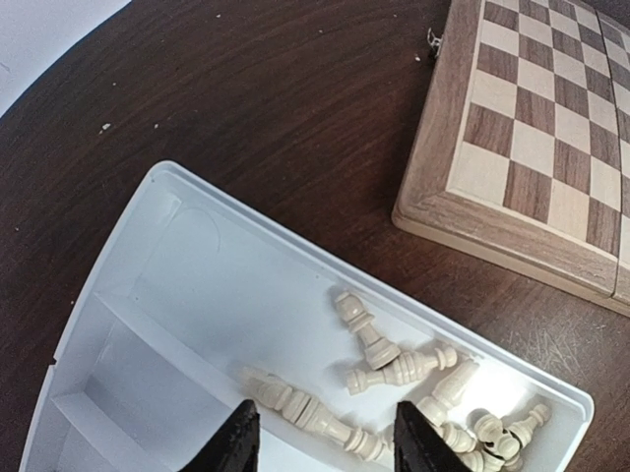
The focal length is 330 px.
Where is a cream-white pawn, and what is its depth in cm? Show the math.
Location: (381, 351)
Opposite edges: (336, 298), (389, 362)
Apparent size = √((389 - 336)² + (362 - 298)²) = 83 px
True size ≈ 4.2 cm
Distance = focal length × true size / apparent size = 330 × 4.2 / 83 = 16.7 cm
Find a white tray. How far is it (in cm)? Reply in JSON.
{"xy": [202, 289], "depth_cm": 18.2}
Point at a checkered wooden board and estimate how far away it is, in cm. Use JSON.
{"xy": [536, 157], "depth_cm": 16.4}
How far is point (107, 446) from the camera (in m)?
0.141
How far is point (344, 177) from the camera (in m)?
0.195
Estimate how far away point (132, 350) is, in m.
0.177
